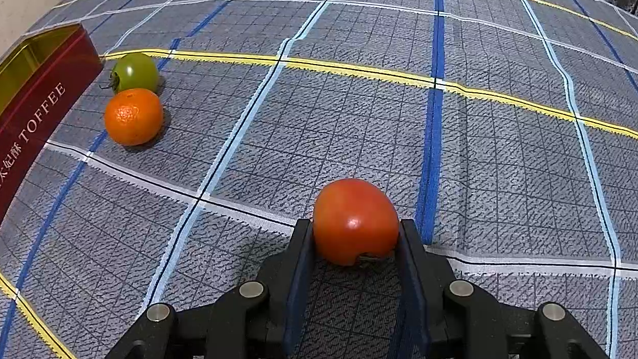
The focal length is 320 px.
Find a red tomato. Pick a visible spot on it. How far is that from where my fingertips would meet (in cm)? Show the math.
Where the fingertips would meet: pixel (355, 235), depth: about 12.9 cm
Red tomato: pixel (354, 216), depth: about 10.3 cm
Forward = object depth - fingertip depth = 10.3 - 12.9 = -2.6 cm
Right of the fingertips: about -0.1 cm
Down from the fingertips: about -1.4 cm
Distance = sqrt(forward^2 + right^2 + down^2) = sqrt((-2.6)^2 + (-0.1)^2 + (-1.4)^2) = 3.0 cm
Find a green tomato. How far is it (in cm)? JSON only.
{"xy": [135, 70], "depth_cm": 16.5}
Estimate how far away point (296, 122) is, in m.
0.169
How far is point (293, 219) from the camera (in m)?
0.133
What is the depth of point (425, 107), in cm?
17.6
